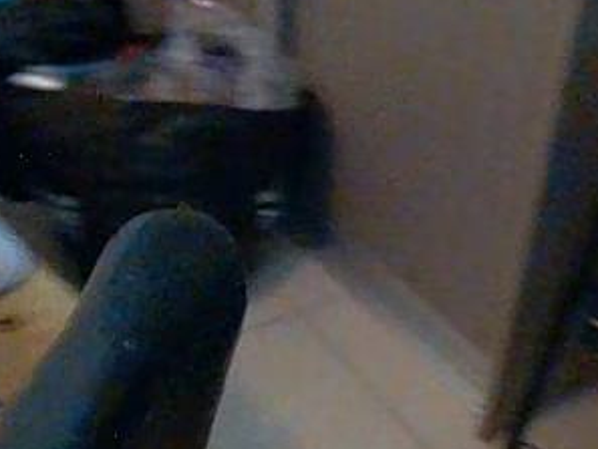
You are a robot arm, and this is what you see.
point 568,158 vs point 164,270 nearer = point 164,270
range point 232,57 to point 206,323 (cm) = 116.2
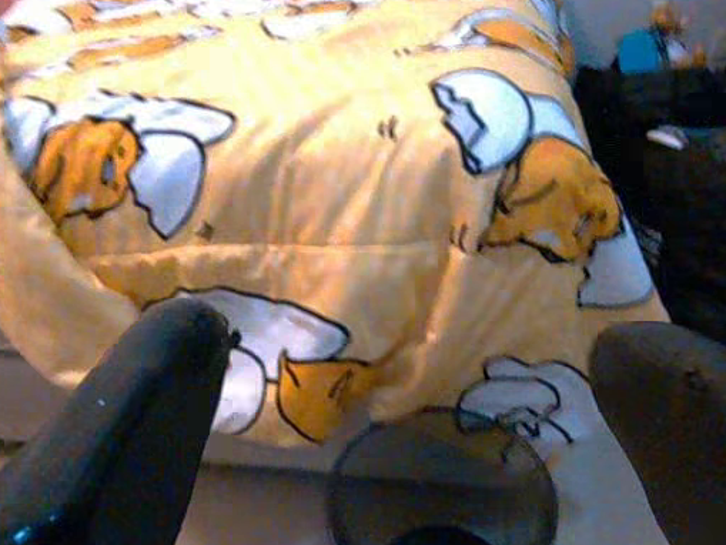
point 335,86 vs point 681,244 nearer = point 335,86
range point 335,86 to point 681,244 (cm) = 74.2
